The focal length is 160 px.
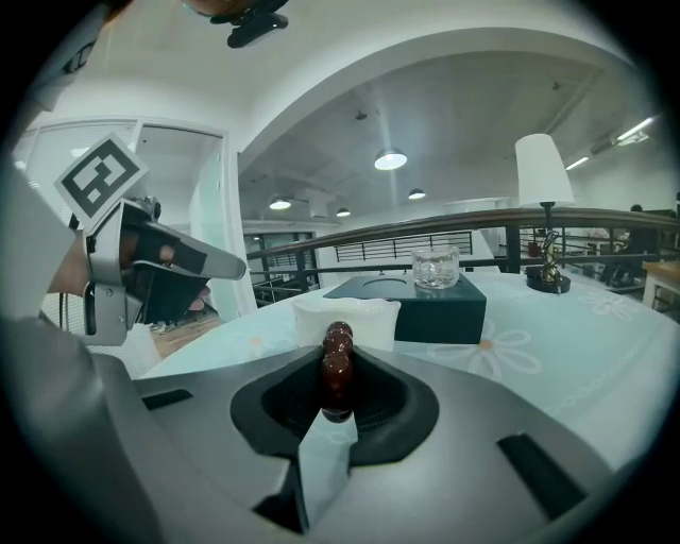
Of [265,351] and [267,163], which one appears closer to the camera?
[265,351]

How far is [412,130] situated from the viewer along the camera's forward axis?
2.60 m

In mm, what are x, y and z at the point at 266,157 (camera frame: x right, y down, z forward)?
(-1625, -2453, 2942)

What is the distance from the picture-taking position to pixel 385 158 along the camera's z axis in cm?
202.6

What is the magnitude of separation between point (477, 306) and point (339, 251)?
23.100 ft

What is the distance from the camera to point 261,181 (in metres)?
3.81

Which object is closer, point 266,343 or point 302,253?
point 266,343

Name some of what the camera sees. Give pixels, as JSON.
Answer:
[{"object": "dark red beaded handle", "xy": [338, 360]}]

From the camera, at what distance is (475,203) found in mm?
4223

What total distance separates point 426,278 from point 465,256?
557.3 cm

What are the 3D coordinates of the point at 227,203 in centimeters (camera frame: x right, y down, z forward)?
(-111.1, -65.4, 134.2)

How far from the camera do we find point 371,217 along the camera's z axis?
6.20 m

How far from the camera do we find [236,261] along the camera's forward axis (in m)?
0.15

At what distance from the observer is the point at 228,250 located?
137.7 cm

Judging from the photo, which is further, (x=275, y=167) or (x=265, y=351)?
(x=275, y=167)

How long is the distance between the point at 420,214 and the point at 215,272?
6211 millimetres

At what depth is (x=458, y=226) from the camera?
2.008 feet

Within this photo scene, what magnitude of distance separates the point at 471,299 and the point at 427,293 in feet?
0.19
